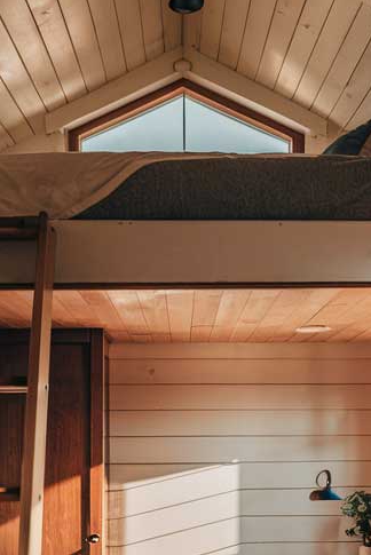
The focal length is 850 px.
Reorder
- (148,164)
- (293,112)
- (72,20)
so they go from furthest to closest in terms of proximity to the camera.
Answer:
(293,112)
(72,20)
(148,164)

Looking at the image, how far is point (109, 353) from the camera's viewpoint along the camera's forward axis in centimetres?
414

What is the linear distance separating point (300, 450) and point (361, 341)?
610 millimetres

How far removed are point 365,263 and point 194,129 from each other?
7.20 feet

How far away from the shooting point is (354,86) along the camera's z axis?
387 cm

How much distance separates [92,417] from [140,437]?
45cm

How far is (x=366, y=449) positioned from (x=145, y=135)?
6.40 feet

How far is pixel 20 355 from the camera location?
3711mm

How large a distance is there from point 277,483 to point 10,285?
2139mm

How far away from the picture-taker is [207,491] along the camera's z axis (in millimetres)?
4097

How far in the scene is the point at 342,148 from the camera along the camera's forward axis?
10.1 feet

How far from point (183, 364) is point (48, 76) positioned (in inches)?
57.7

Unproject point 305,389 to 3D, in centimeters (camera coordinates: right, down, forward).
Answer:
(59, 56, 419)

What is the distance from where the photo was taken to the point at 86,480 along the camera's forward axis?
146 inches

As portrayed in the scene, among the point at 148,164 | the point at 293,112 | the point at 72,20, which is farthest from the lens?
the point at 293,112

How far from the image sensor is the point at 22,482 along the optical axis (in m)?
1.85

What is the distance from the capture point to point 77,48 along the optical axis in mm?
3942

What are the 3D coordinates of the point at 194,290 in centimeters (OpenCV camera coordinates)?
(3, 4, 258)

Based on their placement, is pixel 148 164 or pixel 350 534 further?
pixel 350 534

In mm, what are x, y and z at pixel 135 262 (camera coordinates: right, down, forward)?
(-144, -38, 2497)

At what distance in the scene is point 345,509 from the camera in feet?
12.7

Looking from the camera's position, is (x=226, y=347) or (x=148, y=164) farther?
(x=226, y=347)
